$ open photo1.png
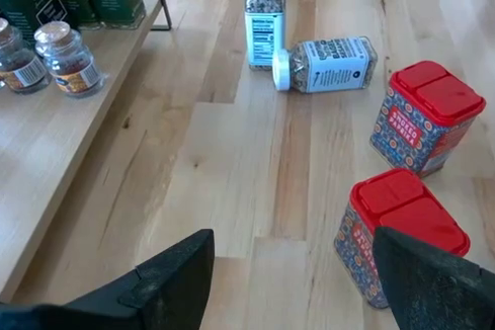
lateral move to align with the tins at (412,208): 3.2 inches to the right.
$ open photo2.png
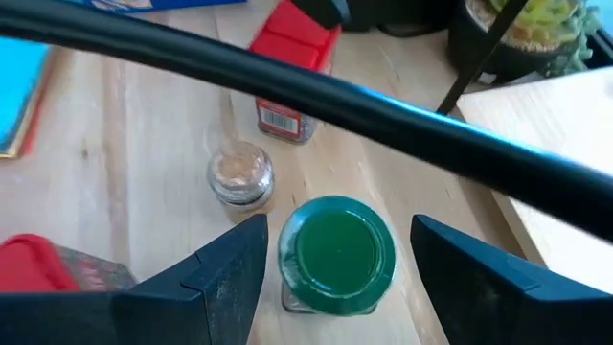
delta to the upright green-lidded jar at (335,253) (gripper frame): 0.0 inches to the left; 0.5 inches down; 0.1 inches forward.
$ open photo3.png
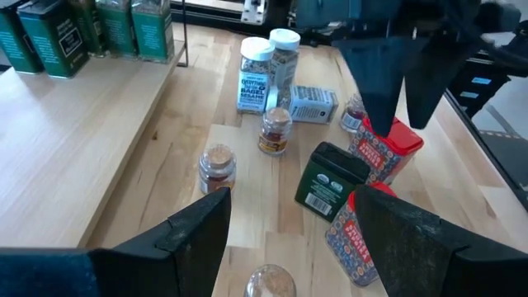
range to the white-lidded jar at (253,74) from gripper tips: 11.4 inches.
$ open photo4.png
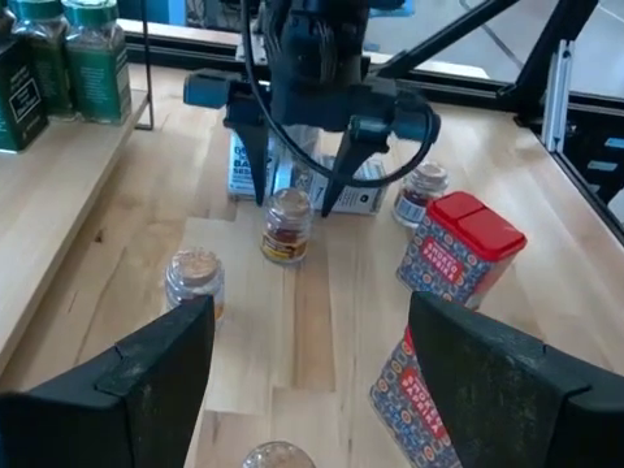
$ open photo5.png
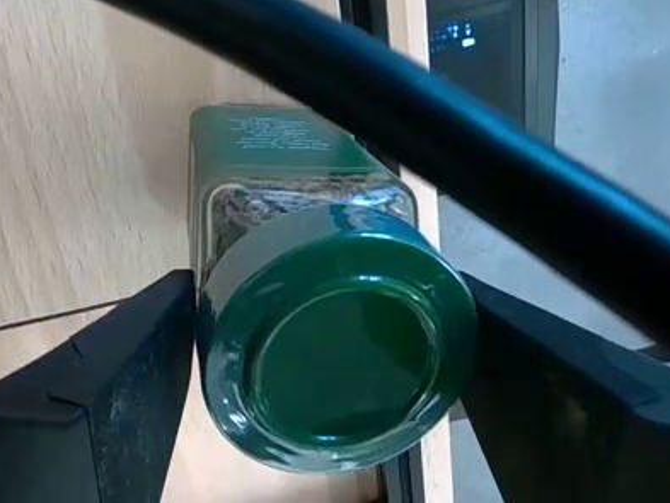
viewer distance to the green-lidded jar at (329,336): 3.3 inches.
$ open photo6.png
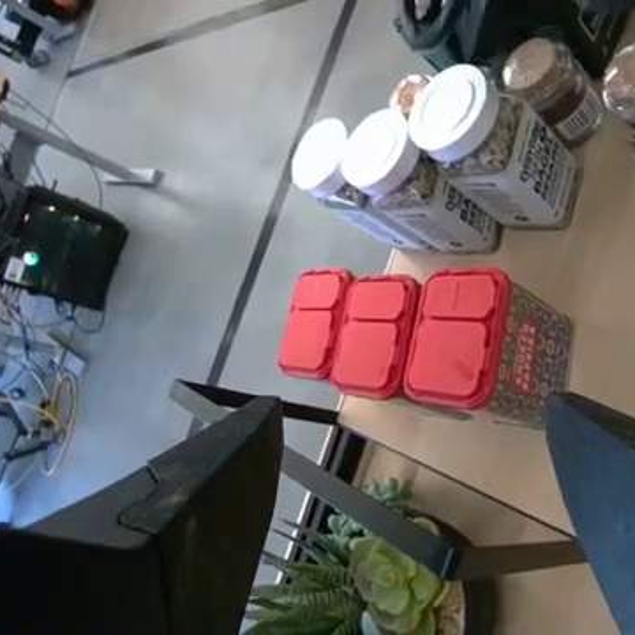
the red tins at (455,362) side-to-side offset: 1.3 inches to the right.
